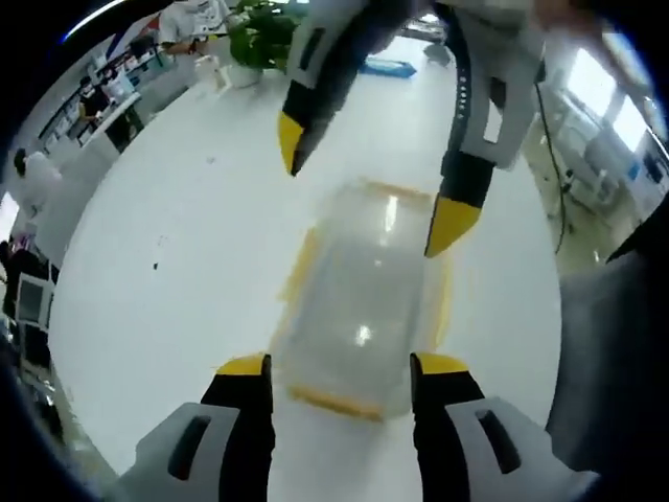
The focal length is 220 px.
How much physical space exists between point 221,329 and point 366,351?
0.156m

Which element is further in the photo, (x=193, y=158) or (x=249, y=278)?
(x=193, y=158)

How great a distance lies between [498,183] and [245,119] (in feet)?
1.664

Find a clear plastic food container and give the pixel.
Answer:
[362,297]

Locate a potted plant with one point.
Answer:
(257, 43)

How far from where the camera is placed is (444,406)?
5.7 centimetres

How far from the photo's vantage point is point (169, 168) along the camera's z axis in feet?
1.102

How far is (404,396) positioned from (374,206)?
0.713 ft

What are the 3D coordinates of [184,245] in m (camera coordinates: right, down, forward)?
(-0.218, -0.009, 0.253)

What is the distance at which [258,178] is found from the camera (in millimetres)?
297

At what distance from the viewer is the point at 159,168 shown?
0.343 m

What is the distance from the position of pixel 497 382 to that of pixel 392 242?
0.209 m

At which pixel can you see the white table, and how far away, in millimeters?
[178, 231], 264 millimeters

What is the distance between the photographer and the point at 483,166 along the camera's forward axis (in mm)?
73

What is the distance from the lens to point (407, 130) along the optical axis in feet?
1.124

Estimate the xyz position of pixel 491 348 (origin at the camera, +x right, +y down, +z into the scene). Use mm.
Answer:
(167, 108, 186)

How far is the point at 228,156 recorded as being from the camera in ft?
1.075

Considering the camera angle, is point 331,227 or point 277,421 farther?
point 331,227

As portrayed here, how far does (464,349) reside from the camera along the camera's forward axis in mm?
189

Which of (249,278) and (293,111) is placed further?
(249,278)
